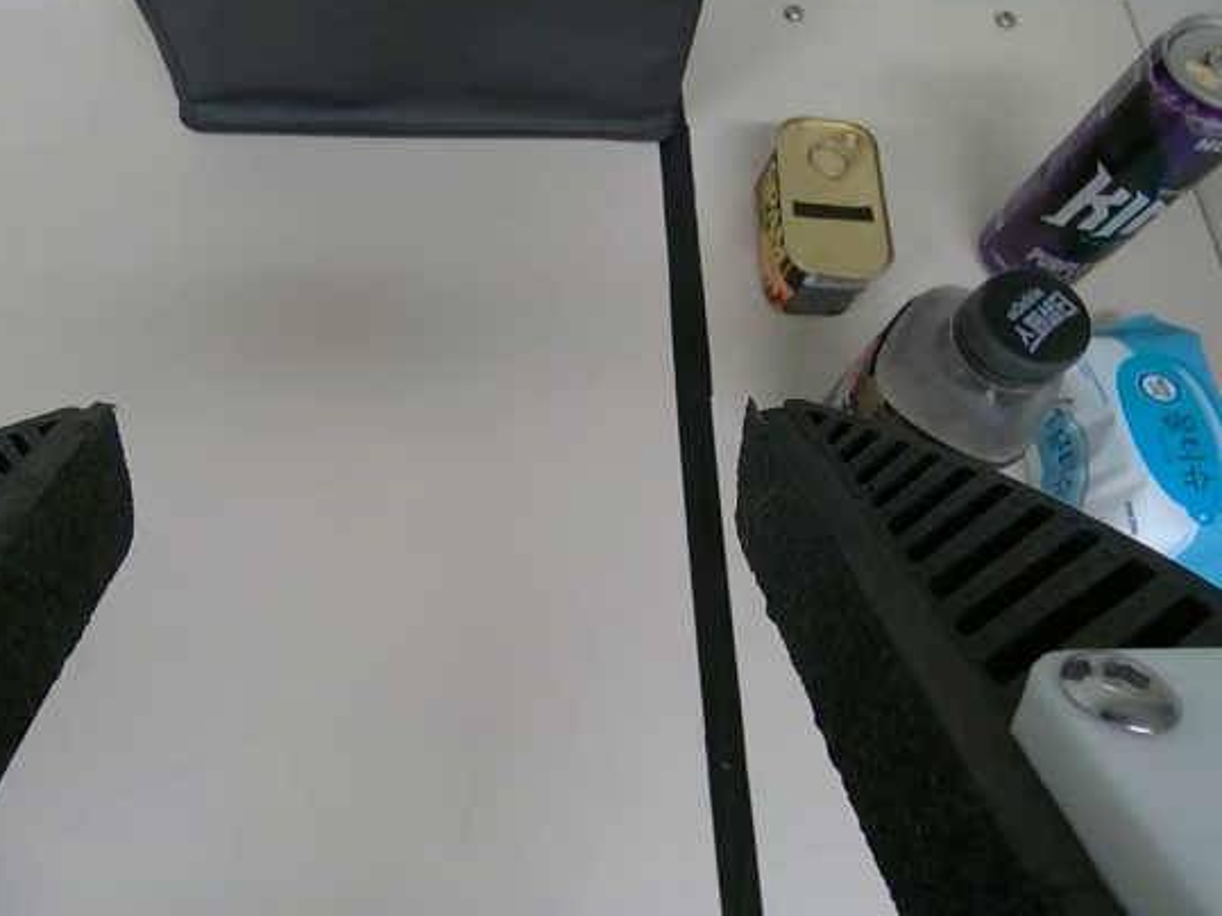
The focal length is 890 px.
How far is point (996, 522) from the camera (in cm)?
8.2
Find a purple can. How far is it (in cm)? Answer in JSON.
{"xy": [1148, 143], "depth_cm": 39.5}
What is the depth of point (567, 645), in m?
0.421
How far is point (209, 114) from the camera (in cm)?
53.1
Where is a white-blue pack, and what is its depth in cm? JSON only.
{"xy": [1127, 450], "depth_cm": 41.4}
